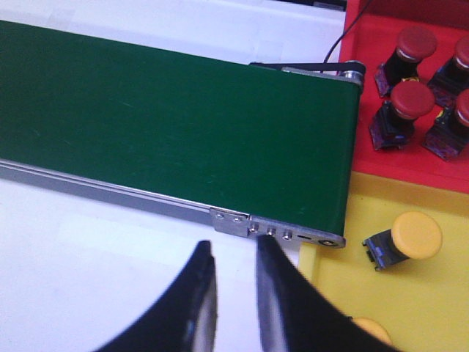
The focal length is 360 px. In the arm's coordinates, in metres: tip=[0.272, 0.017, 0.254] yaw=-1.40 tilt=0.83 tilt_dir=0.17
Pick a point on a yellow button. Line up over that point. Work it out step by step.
Yellow button: pixel (415, 234)
Where the gripper would land: (241, 323)
Offset right in the picture ≈ 0.134 m
Offset up in the picture ≈ 0.056 m
Picture right, in the arm's axes = (cos(yaw), sin(yaw)) = (cos(-1.40), sin(-1.40)) = (0.170, -0.985)
Picture up, in the arm's axes = (-sin(yaw), cos(yaw)) = (0.985, 0.170)
Move = offset right × picture right + offset up × picture up = 0.134 × (0.170, -0.985) + 0.056 × (0.985, 0.170) = (0.078, -0.122) m
Target = tip + move = (0.272, 0.017) + (0.078, -0.122) = (0.350, -0.105) m
Distance to move = √(0.078² + (-0.122)²) = 0.145 m
Lined up before the move (within 0.02 m)? 0.145 ≥ 0.02, so no
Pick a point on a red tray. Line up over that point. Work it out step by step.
Red tray: pixel (370, 43)
Where the gripper would land: (241, 323)
Offset right in the picture ≈ 0.166 m
Offset up in the picture ≈ 0.316 m
Picture right, in the arm's axes = (cos(yaw), sin(yaw)) = (cos(-1.40), sin(-1.40)) = (0.170, -0.985)
Picture up, in the arm's axes = (-sin(yaw), cos(yaw)) = (0.985, 0.170)
Move = offset right × picture right + offset up × picture up = 0.166 × (0.170, -0.985) + 0.316 × (0.985, 0.170) = (0.339, -0.110) m
Target = tip + move = (0.272, 0.017) + (0.339, -0.110) = (0.611, -0.093) m
Distance to move = √(0.339² + (-0.110)²) = 0.356 m
Lined up before the move (within 0.02 m)? 0.356 ≥ 0.02, so no
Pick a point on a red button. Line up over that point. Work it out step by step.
Red button: pixel (412, 98)
Where the gripper would land: (241, 323)
Offset right in the picture ≈ 0.158 m
Offset up in the picture ≈ 0.178 m
Picture right, in the arm's axes = (cos(yaw), sin(yaw)) = (cos(-1.40), sin(-1.40)) = (0.170, -0.985)
Picture up, in the arm's axes = (-sin(yaw), cos(yaw)) = (0.985, 0.170)
Move = offset right × picture right + offset up × picture up = 0.158 × (0.170, -0.985) + 0.178 × (0.985, 0.170) = (0.202, -0.125) m
Target = tip + move = (0.272, 0.017) + (0.202, -0.125) = (0.474, -0.108) m
Distance to move = √(0.202² + (-0.125)²) = 0.238 m
Lined up before the move (within 0.02 m)? 0.238 ≥ 0.02, so no
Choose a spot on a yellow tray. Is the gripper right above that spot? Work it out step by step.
Yellow tray: pixel (418, 298)
Where the gripper would land: (241, 323)
Offset right in the picture ≈ 0.161 m
Offset up in the picture ≈ 0.019 m
Picture right, in the arm's axes = (cos(yaw), sin(yaw)) = (cos(-1.40), sin(-1.40)) = (0.170, -0.985)
Picture up, in the arm's axes = (-sin(yaw), cos(yaw)) = (0.985, 0.170)
Move = offset right × picture right + offset up × picture up = 0.161 × (0.170, -0.985) + 0.019 × (0.985, 0.170) = (0.046, -0.155) m
Target = tip + move = (0.272, 0.017) + (0.046, -0.155) = (0.318, -0.138) m
Distance to move = √(0.046² + (-0.155)²) = 0.162 m
Lined up (within 0.02 m)? 0.162 ≥ 0.02, so no
